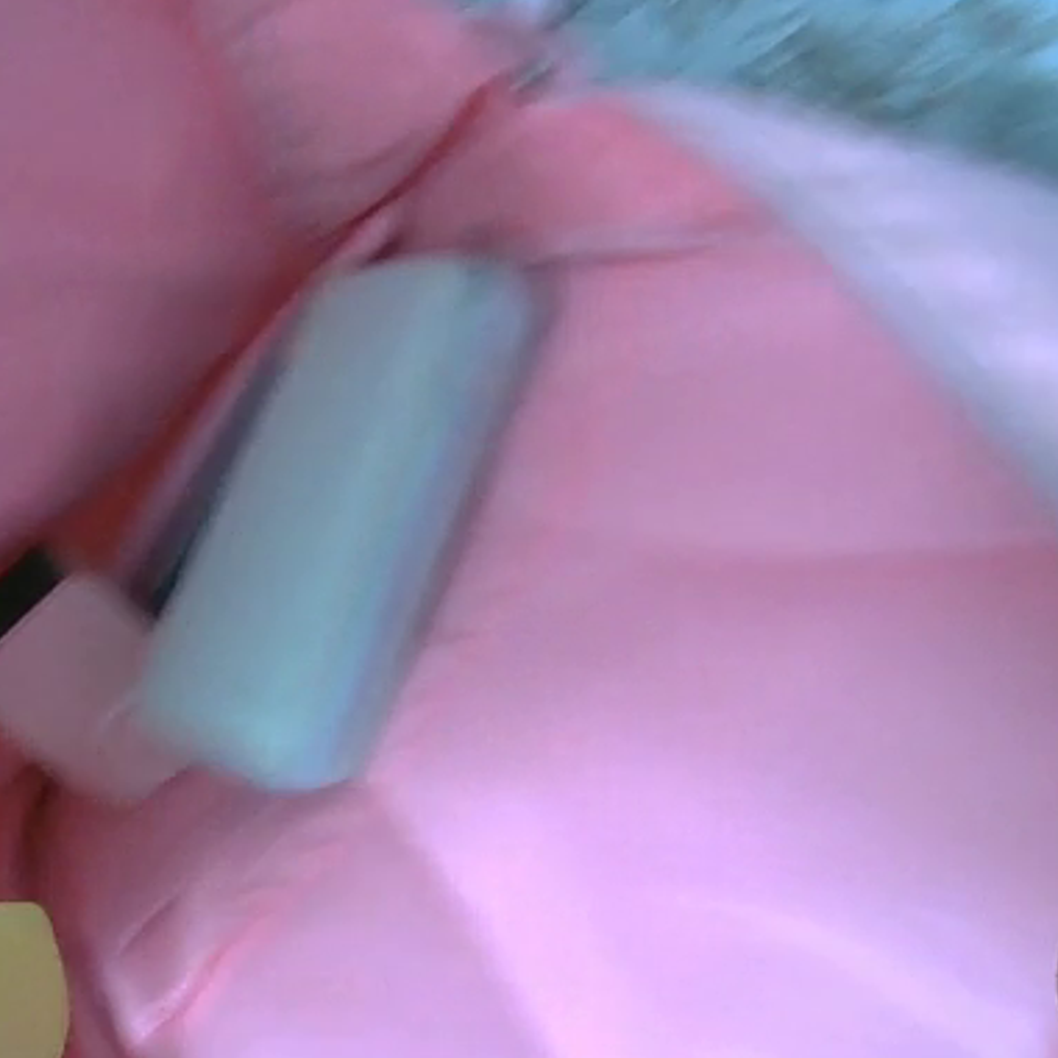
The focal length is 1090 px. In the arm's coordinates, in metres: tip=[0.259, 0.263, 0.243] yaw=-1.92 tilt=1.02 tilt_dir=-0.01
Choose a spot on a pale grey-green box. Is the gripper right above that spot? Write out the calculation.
Pale grey-green box: pixel (335, 519)
Spot straight below the gripper: (997, 1045)
Error right in the image ≈ -0.132 m
Error up in the image ≈ 0.136 m
Image right, in the arm's axes = (cos(yaw), sin(yaw)) = (cos(-1.92), sin(-1.92)) = (-0.342, -0.940)
Image up, in the arm's axes = (-sin(yaw), cos(yaw)) = (0.940, -0.342)
Move = error right · image right + error up · image up = -0.132 · (-0.342, -0.940) + 0.136 · (0.940, -0.342) = (0.173, 0.078) m
Goal = tip + move = (0.259, 0.263) + (0.173, 0.078) = (0.432, 0.341) m
Distance to move = √(0.173² + 0.078²) = 0.190 m
Lined up (within 0.02 m)? 0.190 ≥ 0.02, so no
